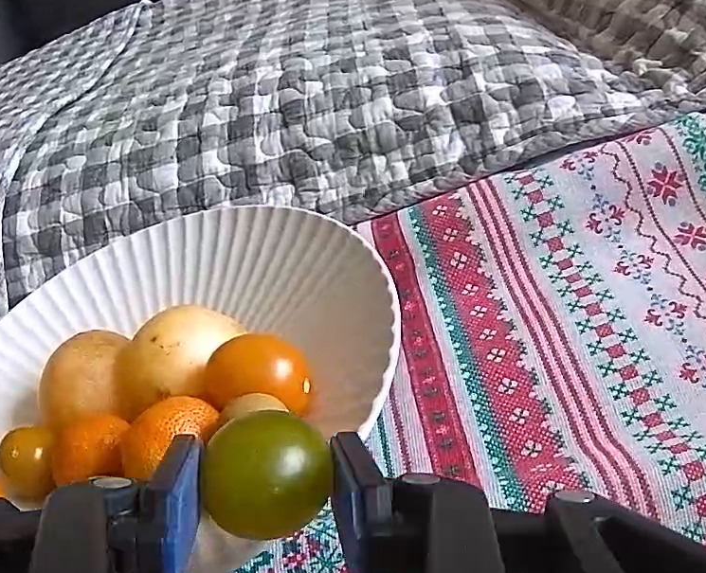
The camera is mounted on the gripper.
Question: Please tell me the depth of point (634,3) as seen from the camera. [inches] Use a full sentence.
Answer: The distance between the lens and point (634,3) is 14.9 inches.

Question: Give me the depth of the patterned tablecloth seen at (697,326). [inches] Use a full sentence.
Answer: The depth of the patterned tablecloth seen at (697,326) is 9.4 inches.

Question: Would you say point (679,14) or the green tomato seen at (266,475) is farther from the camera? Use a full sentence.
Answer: In terms of distance to the camera, between point (679,14) and the green tomato seen at (266,475) the larger belongs to point (679,14).

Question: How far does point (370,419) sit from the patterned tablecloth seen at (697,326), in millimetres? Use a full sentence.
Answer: From the patterned tablecloth seen at (697,326) to point (370,419) it is 130 millimetres.

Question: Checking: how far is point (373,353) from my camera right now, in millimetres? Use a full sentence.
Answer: The camera is separated from point (373,353) by 230 millimetres.

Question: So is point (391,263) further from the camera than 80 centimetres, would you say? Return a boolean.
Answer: False

